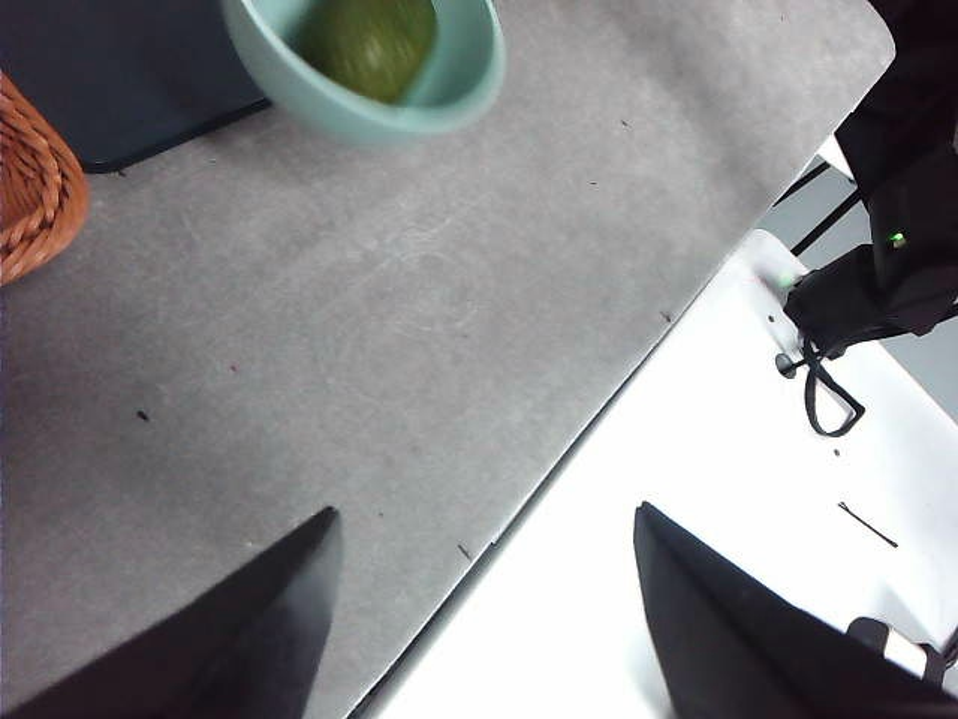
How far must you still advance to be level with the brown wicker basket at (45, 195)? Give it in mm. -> 149 mm
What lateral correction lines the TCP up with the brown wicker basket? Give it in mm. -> left: 163 mm
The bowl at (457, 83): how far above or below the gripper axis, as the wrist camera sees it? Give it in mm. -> up: 82 mm
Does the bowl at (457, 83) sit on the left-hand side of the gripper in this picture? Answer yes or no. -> yes
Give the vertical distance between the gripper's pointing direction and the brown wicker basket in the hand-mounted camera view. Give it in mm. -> up: 40 mm
